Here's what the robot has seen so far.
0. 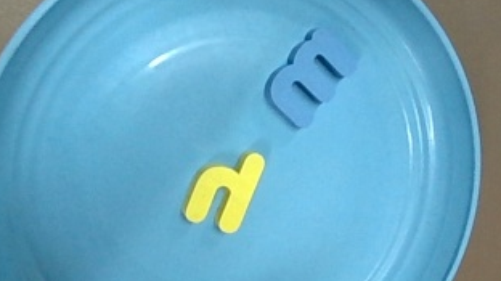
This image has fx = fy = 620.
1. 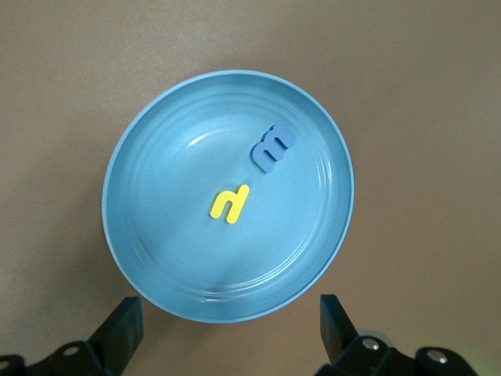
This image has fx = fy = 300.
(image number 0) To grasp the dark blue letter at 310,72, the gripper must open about 0.9 in.
